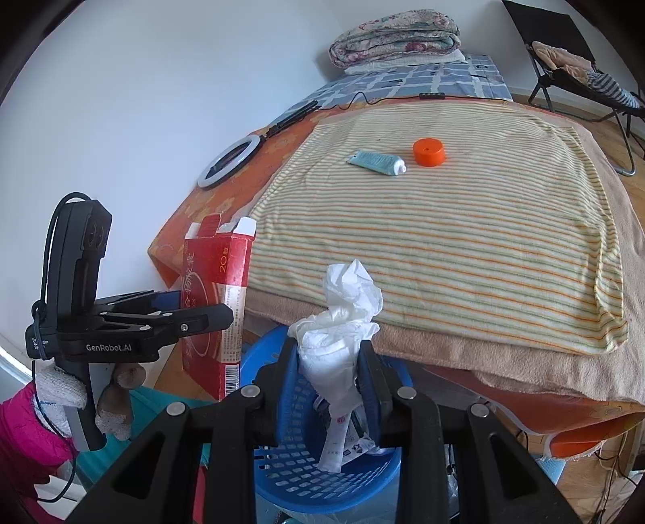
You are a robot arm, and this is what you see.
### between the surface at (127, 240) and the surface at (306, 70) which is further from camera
The more distant is the surface at (306, 70).

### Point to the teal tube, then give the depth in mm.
(377, 162), 337 mm

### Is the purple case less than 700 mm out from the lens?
I can't see the purple case here.

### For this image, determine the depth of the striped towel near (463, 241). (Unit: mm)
Depth: 220 mm.

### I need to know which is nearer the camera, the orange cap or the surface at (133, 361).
Should be the surface at (133, 361).

